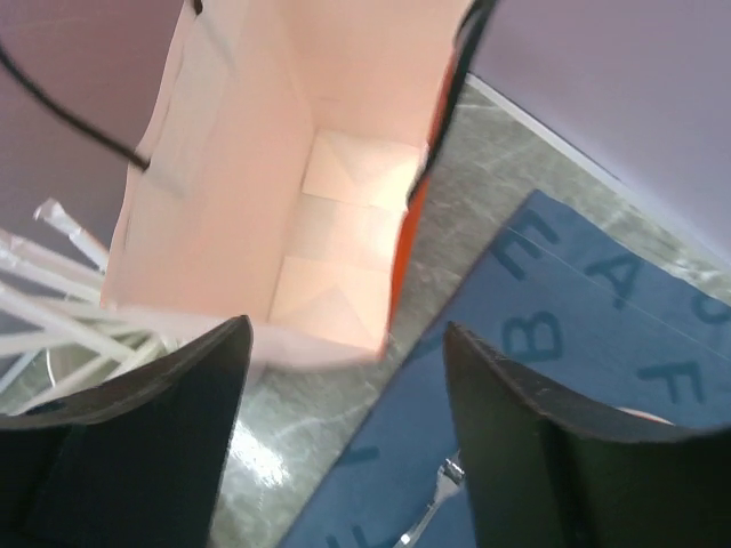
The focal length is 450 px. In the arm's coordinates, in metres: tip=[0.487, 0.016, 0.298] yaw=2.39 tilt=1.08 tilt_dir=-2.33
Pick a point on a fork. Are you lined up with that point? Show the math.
Fork: pixel (450, 474)
Spot straight below the gripper: (352, 354)
Offset right in the picture ≈ 0.089 m
Offset up in the picture ≈ -0.106 m
Picture right, in the arm's axes = (cos(yaw), sin(yaw)) = (cos(2.39), sin(2.39)) = (-0.731, 0.683)
Picture up, in the arm's axes = (-sin(yaw), cos(yaw)) = (-0.683, -0.731)
Move = offset right · picture right + offset up · picture up = 0.089 · (-0.731, 0.683) + (-0.106) · (-0.683, -0.731) = (0.007, 0.138) m
Goal = tip + move = (0.487, 0.016) + (0.007, 0.138) = (0.494, 0.154) m
Length of the move = √(0.007² + 0.138²) = 0.138 m
Lined up (within 0.02 m)? 0.138 ≥ 0.02, so no
